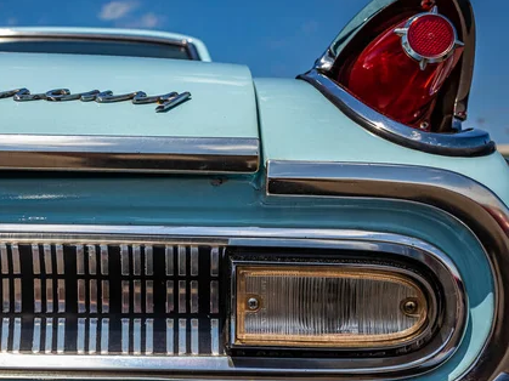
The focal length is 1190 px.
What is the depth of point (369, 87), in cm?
114.6
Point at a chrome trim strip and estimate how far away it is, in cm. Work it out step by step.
Pixel: (400, 130)
Edge pixels: (298, 77), (492, 152)
Span in pixels = √((492 - 298)² + (152 - 77)²) = 208 px
Actual span ≈ 19.0 cm
Distance from the camera = focal length · actual span / span in pixels = 1190 · 19.0 / 208 = 108.7 cm
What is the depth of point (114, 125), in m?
1.06
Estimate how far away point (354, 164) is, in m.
1.04
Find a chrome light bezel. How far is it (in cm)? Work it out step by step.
Pixel: (327, 346)
Edge pixels: (232, 310), (453, 322)
Span in pixels = √((453 - 232)² + (322 - 310)²) = 221 px
Actual span ≈ 19.4 cm
Distance from the camera = focal length · actual span / span in pixels = 1190 · 19.4 / 221 = 104.5 cm
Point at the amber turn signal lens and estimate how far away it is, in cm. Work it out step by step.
Pixel: (326, 306)
Edge pixels: (236, 303), (428, 311)
Span in pixels = √((428 - 236)² + (311 - 303)²) = 192 px
Actual span ≈ 16.9 cm
Distance from the camera = focal length · actual span / span in pixels = 1190 · 16.9 / 192 = 104.7 cm
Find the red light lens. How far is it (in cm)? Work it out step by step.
Pixel: (405, 69)
Edge pixels: (366, 103), (452, 26)
Span in pixels = √((452 - 366)² + (103 - 26)²) = 115 px
Actual span ≈ 11.0 cm
Distance from the camera = focal length · actual span / span in pixels = 1190 · 11.0 / 115 = 113.8 cm
